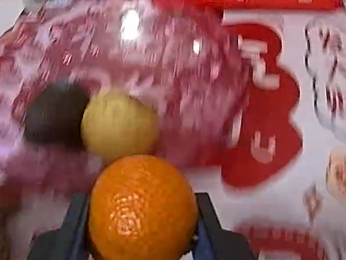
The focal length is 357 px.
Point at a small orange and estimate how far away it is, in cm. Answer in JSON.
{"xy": [141, 216], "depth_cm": 9.7}
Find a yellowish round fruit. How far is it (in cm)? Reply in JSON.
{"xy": [121, 119], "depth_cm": 28.7}
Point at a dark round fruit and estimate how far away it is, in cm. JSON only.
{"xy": [55, 112], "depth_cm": 31.7}
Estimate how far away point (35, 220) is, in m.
0.302
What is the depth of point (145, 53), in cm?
42.0
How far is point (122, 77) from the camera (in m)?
0.416
